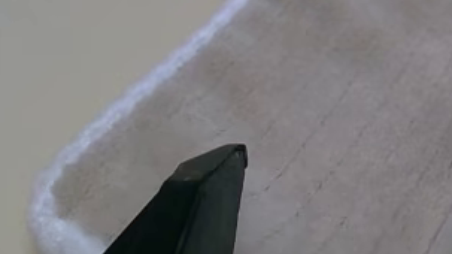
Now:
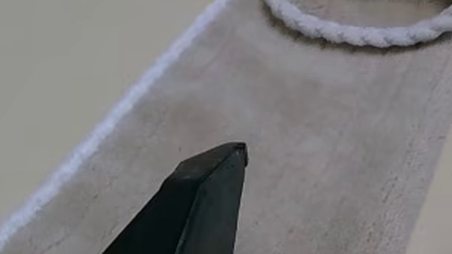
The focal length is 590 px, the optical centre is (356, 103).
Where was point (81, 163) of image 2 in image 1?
[218, 31]
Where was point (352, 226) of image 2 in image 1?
out of view
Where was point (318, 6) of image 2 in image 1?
out of view
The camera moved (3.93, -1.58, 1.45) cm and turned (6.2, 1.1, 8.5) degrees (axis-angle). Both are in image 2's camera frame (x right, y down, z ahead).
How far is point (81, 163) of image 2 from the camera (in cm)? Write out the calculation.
Match in image 1: (218, 31)
Lens distortion: small
Without the rotation = (218, 31) rotated by (-6.2, -1.1, -8.5) degrees = (202, 117)
Disparity in x = 202 - 81 = 121 px
Pixels from centre = 202 - 356 = -154 px
Depth = (focal length * move right - pixels from centre * move ahead) / disparity = (590 * 3.93 - (-154) * 1.45) / 121 = (2318.7 - (-223.3)) / 121 = 2542 / 121 = 21.0 cm
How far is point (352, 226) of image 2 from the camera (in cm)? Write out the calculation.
Match in image 1: out of view, so can't triangulate
Estimated depth ~ 18.6 cm
